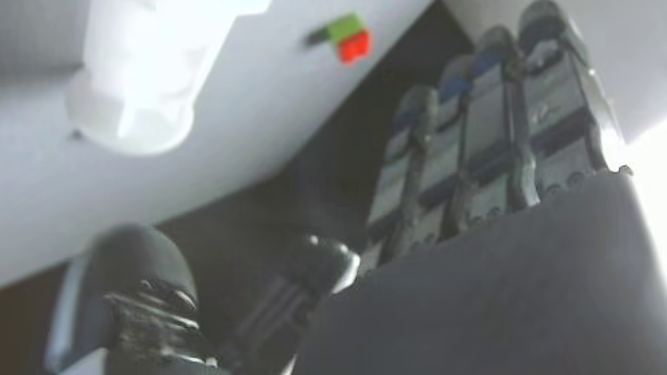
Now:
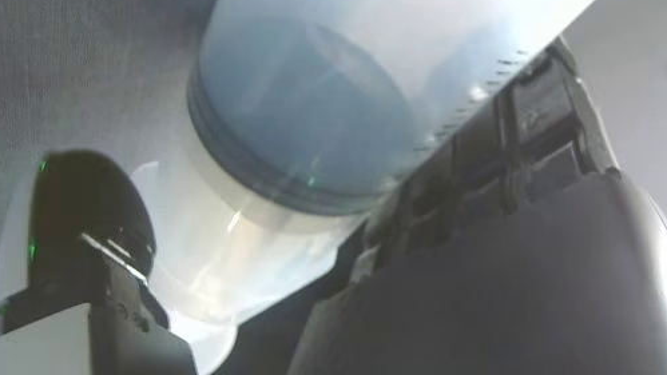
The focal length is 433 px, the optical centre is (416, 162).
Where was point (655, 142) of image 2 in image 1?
[616, 42]
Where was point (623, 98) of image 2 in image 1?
out of view
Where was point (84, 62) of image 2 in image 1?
out of view
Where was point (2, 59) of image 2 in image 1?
out of view
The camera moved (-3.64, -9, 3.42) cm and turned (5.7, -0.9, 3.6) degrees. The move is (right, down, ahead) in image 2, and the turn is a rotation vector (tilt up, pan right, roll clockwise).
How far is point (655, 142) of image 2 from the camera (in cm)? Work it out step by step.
Match in image 1: (616, 42)
Lens distortion: small
Without the rotation = (616, 42) rotated by (-5.7, 0.9, -3.6) degrees = (613, 74)
Disparity in y = 74 - 142 = -68 px
Pixels from centre = 74 - 162 = -88 px
Depth = (focal length × move down - pixels from centre × move ahead) / disparity = (433 × (-9) - (-88) × 3.42) / (-68) = (-3897 - (-300.96)) / (-68) = -3596.04 / (-68) = 52.9 cm
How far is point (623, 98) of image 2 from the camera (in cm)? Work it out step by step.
Match in image 1: out of view, so can't triangulate
Estimated depth ≈ 53.2 cm
